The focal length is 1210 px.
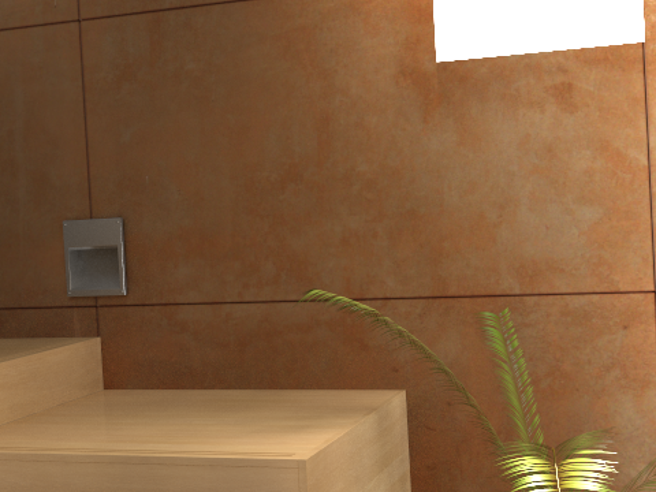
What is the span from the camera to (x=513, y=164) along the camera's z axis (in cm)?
365

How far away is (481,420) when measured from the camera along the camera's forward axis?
3719 millimetres

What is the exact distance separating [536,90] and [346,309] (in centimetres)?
88

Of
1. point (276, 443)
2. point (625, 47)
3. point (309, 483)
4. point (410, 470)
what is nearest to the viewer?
point (309, 483)

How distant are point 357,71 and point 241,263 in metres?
0.72

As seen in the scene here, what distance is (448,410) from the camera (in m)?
3.75

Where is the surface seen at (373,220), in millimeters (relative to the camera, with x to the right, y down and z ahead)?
(141, -79, 3786)

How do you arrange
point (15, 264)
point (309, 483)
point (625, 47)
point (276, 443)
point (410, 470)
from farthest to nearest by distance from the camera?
point (15, 264) → point (410, 470) → point (625, 47) → point (276, 443) → point (309, 483)

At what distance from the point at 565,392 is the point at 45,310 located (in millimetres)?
1759

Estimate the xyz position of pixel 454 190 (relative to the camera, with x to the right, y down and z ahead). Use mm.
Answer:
(381, -168, 3707)

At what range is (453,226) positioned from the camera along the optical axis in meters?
3.71

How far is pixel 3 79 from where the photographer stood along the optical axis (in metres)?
4.15

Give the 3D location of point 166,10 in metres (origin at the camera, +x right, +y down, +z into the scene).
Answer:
(-0.53, -0.78, 3.95)

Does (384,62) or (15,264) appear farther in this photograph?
(15,264)

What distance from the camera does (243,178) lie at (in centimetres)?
390

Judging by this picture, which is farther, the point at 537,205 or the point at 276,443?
the point at 537,205

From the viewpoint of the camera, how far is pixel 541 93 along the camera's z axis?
362 cm

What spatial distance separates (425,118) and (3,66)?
4.93ft

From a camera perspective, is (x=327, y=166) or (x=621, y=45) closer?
(x=621, y=45)

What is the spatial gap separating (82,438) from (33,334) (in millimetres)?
1029

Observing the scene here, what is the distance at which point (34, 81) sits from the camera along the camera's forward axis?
411 centimetres

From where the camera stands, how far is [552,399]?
12.0ft

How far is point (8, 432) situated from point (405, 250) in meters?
1.31
